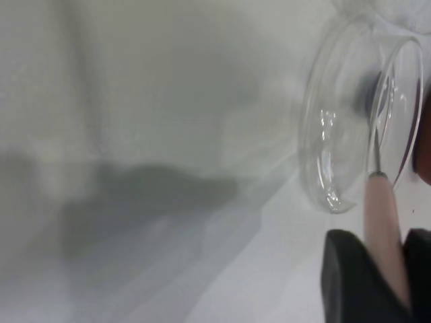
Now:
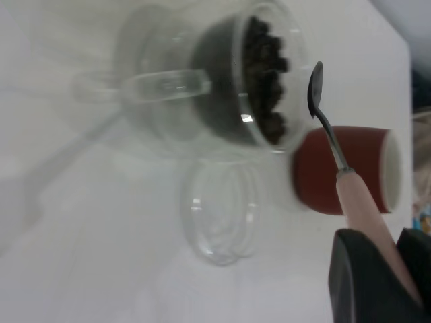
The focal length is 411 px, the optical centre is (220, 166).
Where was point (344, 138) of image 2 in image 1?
out of view
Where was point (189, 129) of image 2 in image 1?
out of view
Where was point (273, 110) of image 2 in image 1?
out of view
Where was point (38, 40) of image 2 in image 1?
out of view
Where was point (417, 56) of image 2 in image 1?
out of view
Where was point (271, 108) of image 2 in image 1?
out of view
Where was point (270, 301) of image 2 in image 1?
hidden
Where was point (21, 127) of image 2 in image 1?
out of view
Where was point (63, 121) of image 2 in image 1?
out of view
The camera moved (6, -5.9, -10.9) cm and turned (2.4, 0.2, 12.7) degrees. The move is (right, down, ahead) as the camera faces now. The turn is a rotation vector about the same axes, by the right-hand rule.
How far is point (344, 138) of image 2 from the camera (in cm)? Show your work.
In image 1: out of view, so can't triangulate
Estimated depth ≈ 39.6 cm
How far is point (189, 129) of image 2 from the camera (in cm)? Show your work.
In image 1: out of view, so can't triangulate
Estimated depth ≈ 28.3 cm
